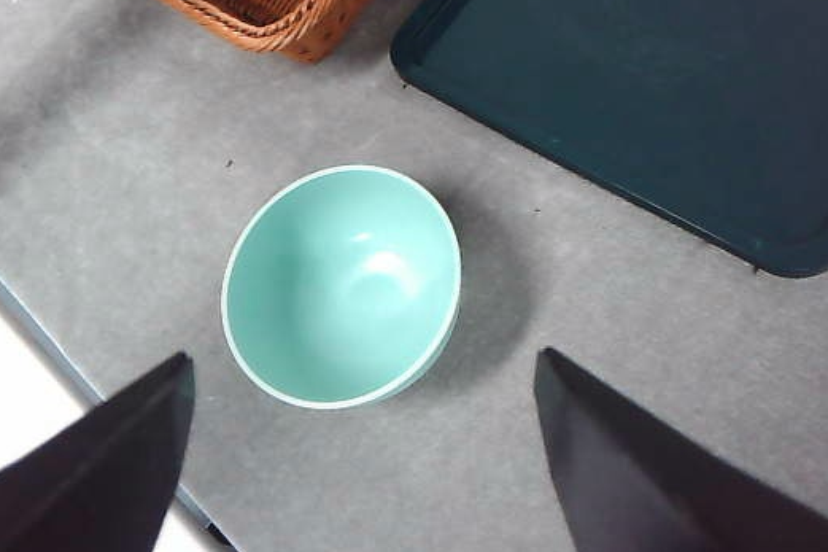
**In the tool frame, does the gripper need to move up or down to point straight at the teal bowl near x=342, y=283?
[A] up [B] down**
B

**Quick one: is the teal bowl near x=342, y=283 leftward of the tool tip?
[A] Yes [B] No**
A

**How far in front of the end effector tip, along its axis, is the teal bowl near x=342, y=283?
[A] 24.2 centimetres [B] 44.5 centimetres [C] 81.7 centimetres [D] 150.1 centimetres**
A

